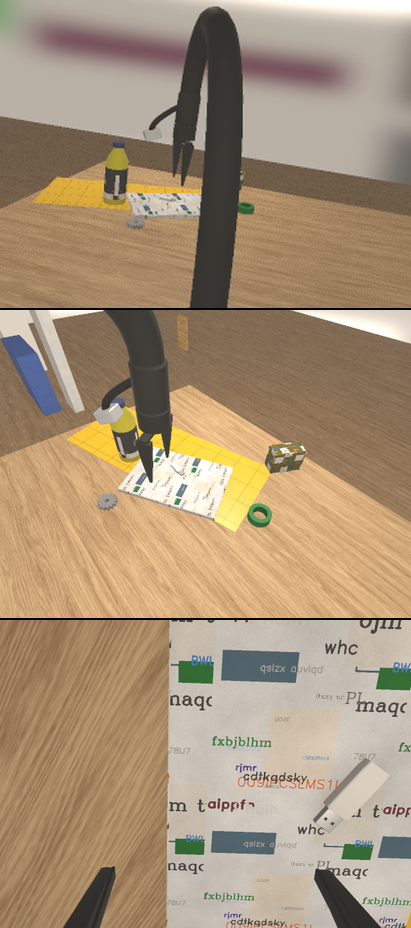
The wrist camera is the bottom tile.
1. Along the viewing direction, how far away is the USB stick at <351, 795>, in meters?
0.20
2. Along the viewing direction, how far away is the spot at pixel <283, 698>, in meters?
0.19
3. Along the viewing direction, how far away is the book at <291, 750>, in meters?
0.20
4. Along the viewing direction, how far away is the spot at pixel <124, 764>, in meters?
0.21
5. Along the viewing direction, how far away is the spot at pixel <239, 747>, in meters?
0.20
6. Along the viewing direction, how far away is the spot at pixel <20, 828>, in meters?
0.23
